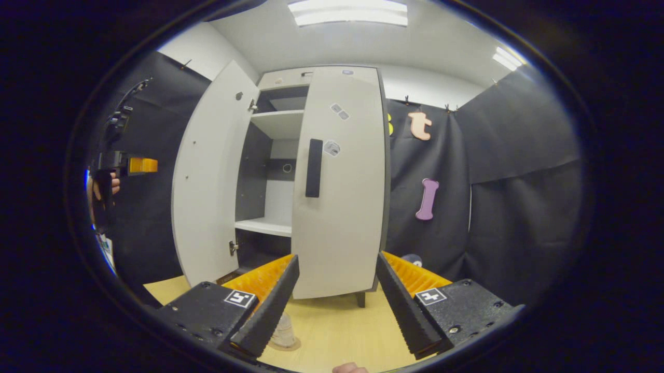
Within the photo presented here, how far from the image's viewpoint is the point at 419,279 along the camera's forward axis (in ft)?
0.285

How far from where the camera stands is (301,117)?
555 mm

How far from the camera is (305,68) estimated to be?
0.526 m

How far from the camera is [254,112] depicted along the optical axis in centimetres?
53.7

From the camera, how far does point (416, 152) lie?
1035 millimetres

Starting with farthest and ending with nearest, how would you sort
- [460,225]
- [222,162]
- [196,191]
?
[460,225], [222,162], [196,191]

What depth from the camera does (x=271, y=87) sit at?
0.522m

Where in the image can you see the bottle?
[283,331]

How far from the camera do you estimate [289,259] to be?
0.139 metres

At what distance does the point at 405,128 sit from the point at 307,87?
830mm

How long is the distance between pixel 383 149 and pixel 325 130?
0.615ft

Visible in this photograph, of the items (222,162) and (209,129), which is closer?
(209,129)

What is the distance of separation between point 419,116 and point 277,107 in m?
1.039

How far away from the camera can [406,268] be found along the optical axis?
0.352ft

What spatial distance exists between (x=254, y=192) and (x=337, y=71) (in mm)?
700

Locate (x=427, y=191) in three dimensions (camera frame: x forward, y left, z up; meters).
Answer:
(0.994, -0.637, -0.007)

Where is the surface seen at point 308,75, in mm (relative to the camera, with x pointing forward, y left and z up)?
(524, 98, 540)

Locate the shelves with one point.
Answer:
(264, 226)
